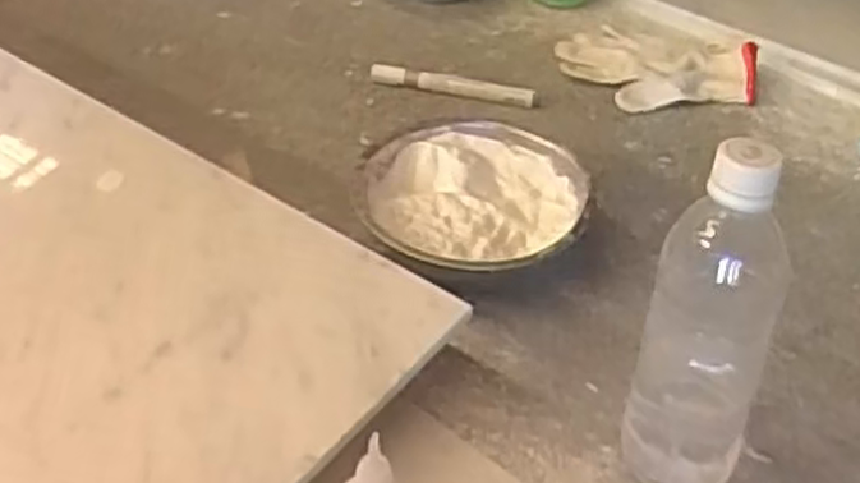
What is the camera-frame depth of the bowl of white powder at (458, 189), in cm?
70.9
